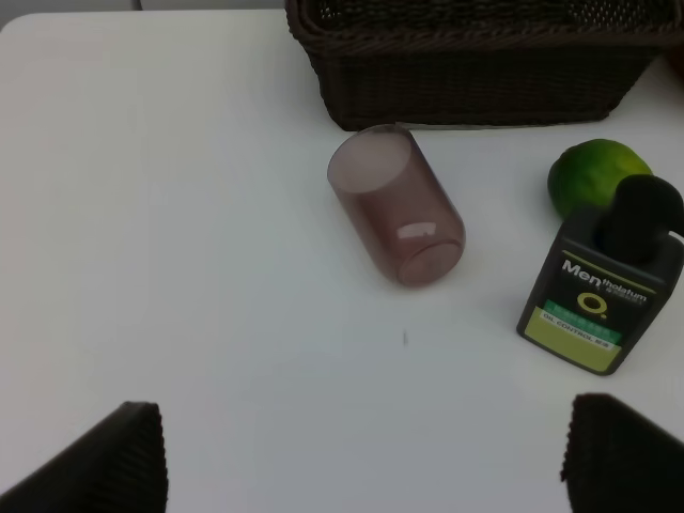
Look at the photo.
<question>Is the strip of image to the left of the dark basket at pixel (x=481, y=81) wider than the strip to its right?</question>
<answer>yes</answer>
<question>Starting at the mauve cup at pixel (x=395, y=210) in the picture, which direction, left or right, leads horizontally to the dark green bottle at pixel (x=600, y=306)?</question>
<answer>right</answer>
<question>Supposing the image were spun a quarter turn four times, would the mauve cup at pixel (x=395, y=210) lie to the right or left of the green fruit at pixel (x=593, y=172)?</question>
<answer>left</answer>
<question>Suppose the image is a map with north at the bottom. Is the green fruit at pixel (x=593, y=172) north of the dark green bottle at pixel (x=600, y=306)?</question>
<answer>no</answer>
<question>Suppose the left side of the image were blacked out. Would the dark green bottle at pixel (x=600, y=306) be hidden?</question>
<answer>no</answer>
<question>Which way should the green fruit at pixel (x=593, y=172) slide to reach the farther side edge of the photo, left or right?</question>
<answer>left</answer>
